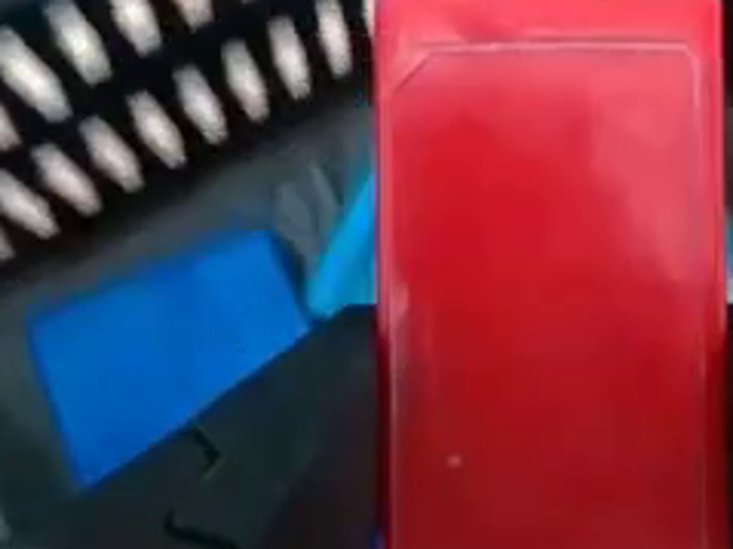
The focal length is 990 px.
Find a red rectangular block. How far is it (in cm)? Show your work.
Pixel: (553, 231)
Opposite edges: (378, 308), (724, 302)
Span in pixels = √((724 - 378)² + (308 - 302)²) = 346 px
Real span ≈ 3.3 cm
Depth = focal length × real span / span in pixels = 990 × 3.3 / 346 = 9.4 cm
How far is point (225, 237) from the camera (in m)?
0.131
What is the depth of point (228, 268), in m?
0.129
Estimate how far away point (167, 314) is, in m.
0.127
